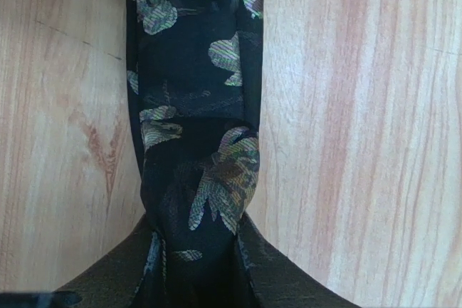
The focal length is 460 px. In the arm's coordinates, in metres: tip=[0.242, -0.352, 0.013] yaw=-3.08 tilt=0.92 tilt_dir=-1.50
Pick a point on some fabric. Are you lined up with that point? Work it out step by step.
Fabric: pixel (199, 108)
Where the gripper would land, going straight down: (198, 214)
Offset right in the image ≈ 0.000 m
Offset up in the image ≈ 0.034 m
Image right, in the arm's axes = (cos(yaw), sin(yaw)) = (cos(-3.08), sin(-3.08)) = (-0.998, -0.062)
Image up, in the arm's axes = (-sin(yaw), cos(yaw)) = (0.062, -0.998)
Move = offset right × image right + offset up × image up = 0.000 × (-0.998, -0.062) + 0.034 × (0.062, -0.998) = (0.002, -0.034) m
Target = tip + move = (0.242, -0.352) + (0.002, -0.034) = (0.244, -0.386) m
Distance to move = √(0.002² + (-0.034)²) = 0.034 m
Lined up (within 0.02 m)? 0.034 ≥ 0.02, so no
